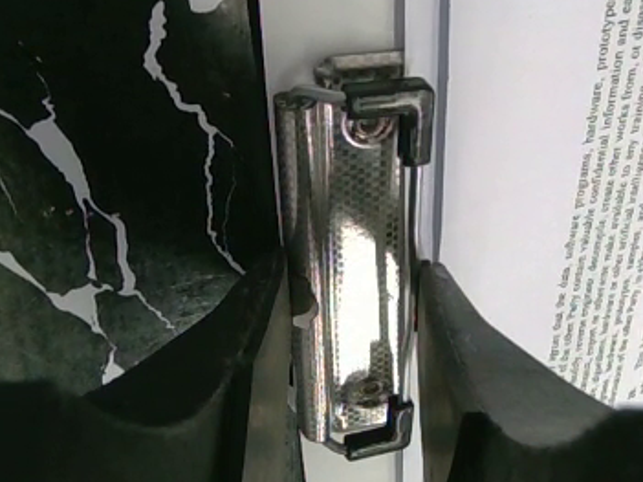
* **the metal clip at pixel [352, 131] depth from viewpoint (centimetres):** 12.8
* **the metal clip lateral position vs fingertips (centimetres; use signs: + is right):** -0.1
